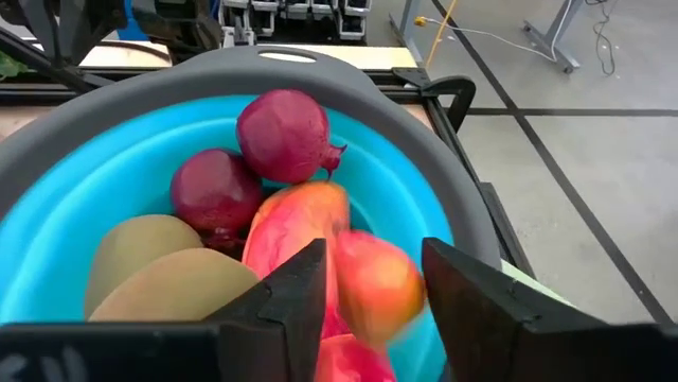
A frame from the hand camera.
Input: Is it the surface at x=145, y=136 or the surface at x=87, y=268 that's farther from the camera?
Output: the surface at x=145, y=136
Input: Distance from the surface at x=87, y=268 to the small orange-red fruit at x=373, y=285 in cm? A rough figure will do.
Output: 14 centimeters
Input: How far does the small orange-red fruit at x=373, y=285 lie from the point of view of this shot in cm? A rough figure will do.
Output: 9 centimeters
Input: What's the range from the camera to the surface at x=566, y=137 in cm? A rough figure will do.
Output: 200 centimeters
